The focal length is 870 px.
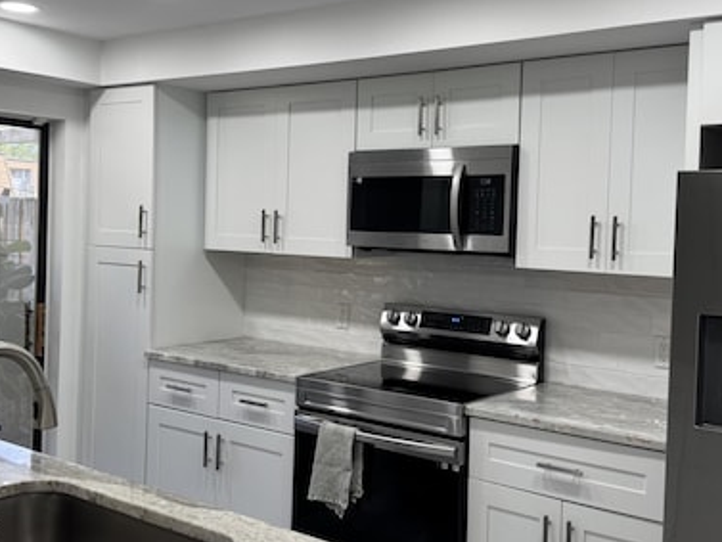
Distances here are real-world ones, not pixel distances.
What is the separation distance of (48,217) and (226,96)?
1051 mm

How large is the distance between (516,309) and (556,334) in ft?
0.62

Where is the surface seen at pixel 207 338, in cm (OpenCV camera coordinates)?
(-73, 32, 415)

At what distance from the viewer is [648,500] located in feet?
8.35

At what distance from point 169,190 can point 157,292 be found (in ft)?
1.51

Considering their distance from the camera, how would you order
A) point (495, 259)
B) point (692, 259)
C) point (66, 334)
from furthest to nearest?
point (66, 334)
point (495, 259)
point (692, 259)

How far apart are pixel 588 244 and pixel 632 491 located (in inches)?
32.7

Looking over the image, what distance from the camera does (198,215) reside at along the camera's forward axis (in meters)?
4.07

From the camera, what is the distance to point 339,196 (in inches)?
142

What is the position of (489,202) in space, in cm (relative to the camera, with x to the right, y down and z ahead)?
(46, -25, 314)

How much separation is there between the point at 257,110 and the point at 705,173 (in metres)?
2.17

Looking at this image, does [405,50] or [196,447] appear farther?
[196,447]

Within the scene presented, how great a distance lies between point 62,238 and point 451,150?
202 cm

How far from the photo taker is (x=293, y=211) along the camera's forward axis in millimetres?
3755

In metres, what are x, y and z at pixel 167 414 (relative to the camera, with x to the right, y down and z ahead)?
(-0.85, 0.63, 3.84)

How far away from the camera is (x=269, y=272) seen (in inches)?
168

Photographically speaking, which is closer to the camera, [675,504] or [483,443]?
[675,504]

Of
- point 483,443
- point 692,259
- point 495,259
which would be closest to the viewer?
point 692,259

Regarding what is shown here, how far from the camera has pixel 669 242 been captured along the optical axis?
2.79 m

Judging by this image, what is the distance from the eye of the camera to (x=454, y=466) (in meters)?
2.89

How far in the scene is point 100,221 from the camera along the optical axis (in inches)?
159

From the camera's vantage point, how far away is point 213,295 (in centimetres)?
418

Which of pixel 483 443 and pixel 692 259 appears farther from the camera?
pixel 483 443
